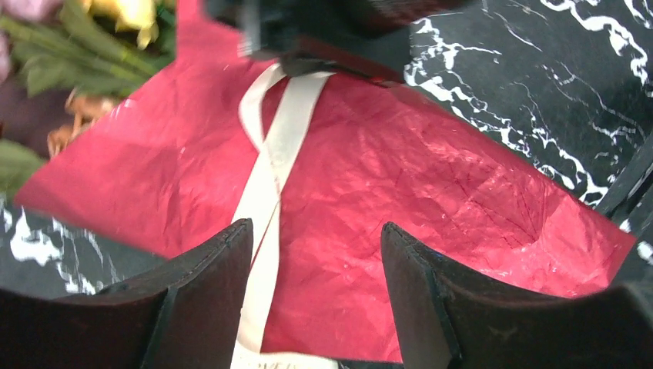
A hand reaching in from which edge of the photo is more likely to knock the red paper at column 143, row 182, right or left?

left

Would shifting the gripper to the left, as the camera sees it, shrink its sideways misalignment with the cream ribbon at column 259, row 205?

yes

